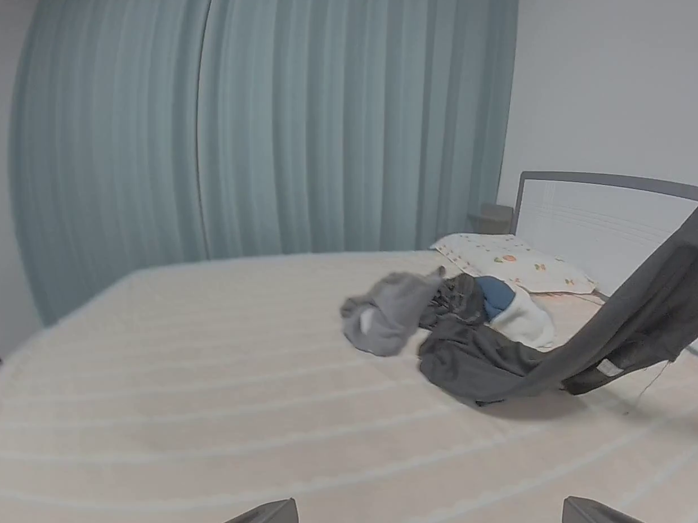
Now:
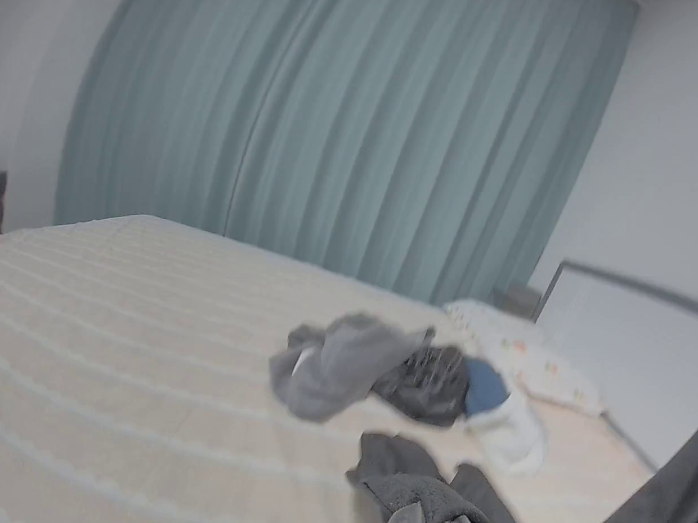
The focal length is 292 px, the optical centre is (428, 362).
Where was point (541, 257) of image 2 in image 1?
[501, 176]
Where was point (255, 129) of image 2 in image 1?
[200, 154]
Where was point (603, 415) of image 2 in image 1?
[594, 292]
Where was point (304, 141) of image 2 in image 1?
[251, 147]
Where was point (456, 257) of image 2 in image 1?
[425, 200]
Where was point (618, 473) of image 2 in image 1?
hidden
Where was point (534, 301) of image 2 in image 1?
[508, 216]
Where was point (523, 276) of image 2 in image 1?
[490, 197]
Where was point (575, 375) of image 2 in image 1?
[561, 268]
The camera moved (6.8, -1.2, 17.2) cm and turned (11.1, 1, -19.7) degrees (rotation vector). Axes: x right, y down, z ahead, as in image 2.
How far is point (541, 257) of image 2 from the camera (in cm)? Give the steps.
Match in image 1: (501, 176)
Lens distortion: too large to triangulate
Estimated depth ~ 156.2 cm
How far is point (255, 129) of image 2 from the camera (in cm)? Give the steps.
Match in image 1: (200, 154)
Lens distortion: too large to triangulate
Estimated depth ~ 107.9 cm
